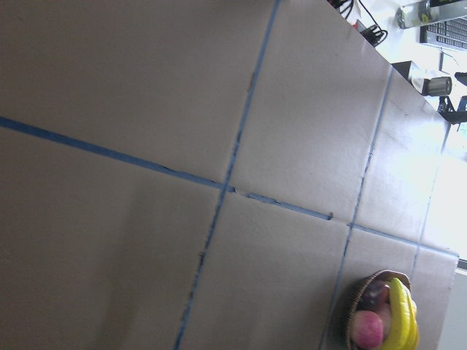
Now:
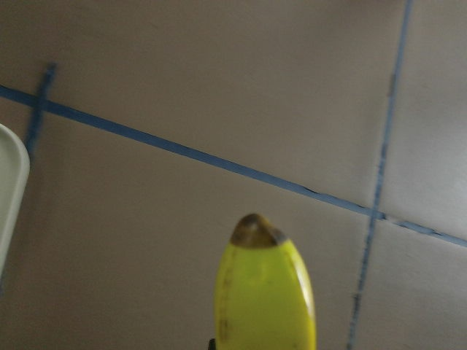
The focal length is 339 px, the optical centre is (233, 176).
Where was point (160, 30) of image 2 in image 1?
[15, 13]
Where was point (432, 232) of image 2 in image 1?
[274, 201]
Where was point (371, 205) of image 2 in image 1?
[223, 181]
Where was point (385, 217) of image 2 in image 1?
[235, 190]
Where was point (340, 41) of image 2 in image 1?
[203, 37]
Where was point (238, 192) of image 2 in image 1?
[99, 171]
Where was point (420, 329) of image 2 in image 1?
[258, 276]
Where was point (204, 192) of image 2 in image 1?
[64, 171]
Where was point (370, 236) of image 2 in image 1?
[220, 206]
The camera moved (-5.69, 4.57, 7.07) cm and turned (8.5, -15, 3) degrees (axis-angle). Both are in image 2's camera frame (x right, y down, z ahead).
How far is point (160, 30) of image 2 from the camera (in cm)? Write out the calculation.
Same point in image 1: (15, 13)
Lens distortion: small
Without the rotation = (15, 13) rotated by (-8.5, 15, -3) degrees = (127, 93)
Parallax in y = 93 - 30 = 63 px
Pixels from centre = 93 - 176 = -83 px
Depth = (focal length · move down - pixels from centre · move ahead) / parallax = (339 · 4.57 - (-83) · 7.07) / 63 = (1549.23 - (-586.81)) / 63 = 2136.04 / 63 = 33.9 cm
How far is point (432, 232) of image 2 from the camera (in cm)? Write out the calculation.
Same point in image 1: (274, 201)
Lens distortion: small
Without the rotation = (274, 201) rotated by (-8.5, 15, -3) degrees = (374, 252)
Parallax in x = 374 - 432 = -58 px
Pixels from centre = 374 - 233 = 141 px
Depth = (focal length · move right - pixels from centre · move ahead) / parallax = (339 · (-5.69) - 141 · 7.07) / (-58) = (-1928.91 - 996.87) / (-58) = -2925.78 / (-58) = 50.4 cm
